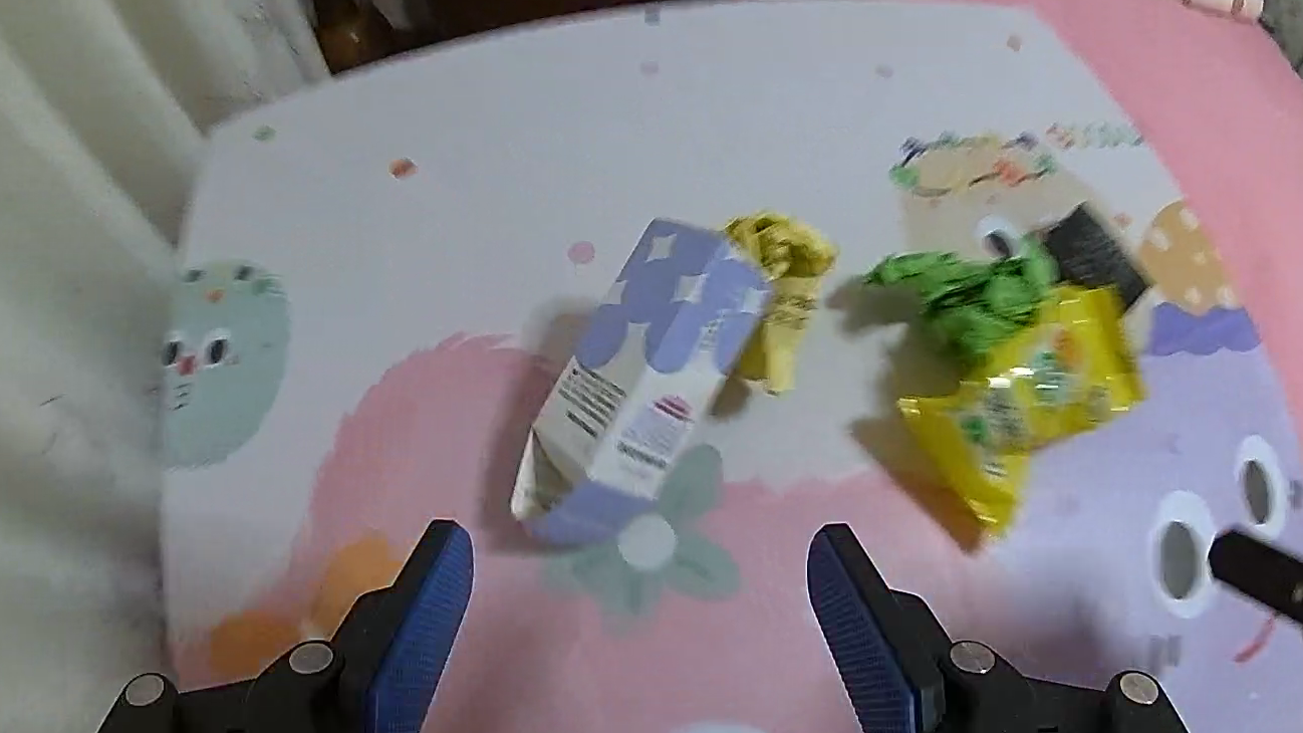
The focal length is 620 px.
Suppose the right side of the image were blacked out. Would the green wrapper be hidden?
Yes
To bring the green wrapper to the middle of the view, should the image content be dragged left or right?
Left
